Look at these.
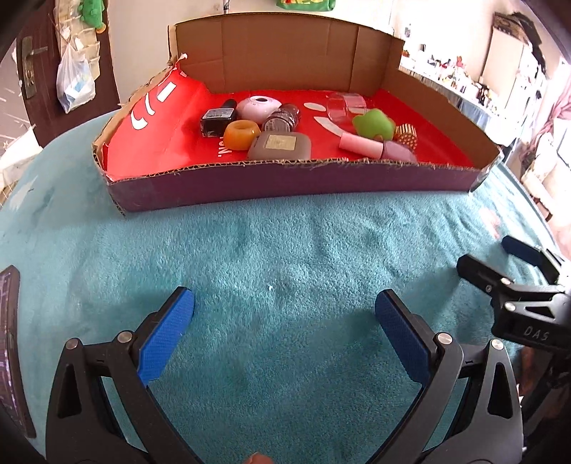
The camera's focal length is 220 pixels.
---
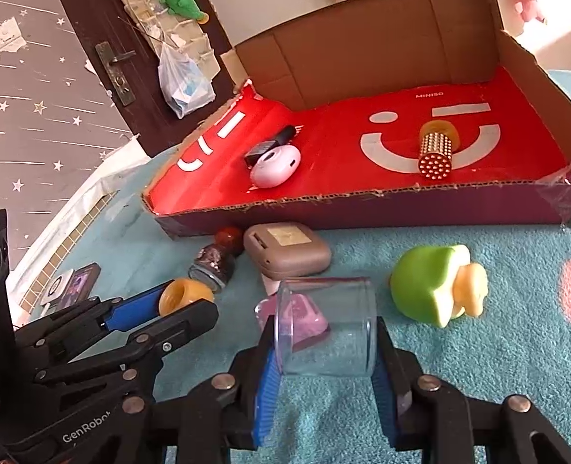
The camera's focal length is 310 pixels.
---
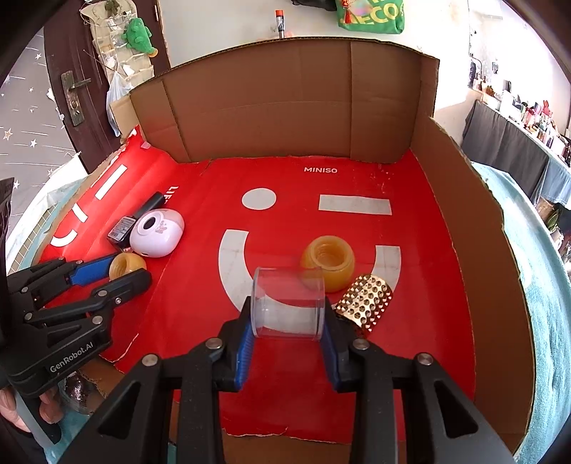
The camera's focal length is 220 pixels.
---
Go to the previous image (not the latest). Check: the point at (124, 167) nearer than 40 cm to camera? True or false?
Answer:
false
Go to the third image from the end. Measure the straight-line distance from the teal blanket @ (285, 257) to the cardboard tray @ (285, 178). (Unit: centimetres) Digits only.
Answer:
4.8
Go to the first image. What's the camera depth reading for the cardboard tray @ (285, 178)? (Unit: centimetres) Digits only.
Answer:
13.3
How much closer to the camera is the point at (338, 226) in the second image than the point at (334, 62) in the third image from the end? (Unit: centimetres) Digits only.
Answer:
6.7
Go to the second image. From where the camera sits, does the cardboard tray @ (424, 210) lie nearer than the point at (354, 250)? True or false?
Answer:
true
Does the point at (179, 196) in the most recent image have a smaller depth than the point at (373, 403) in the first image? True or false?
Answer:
false
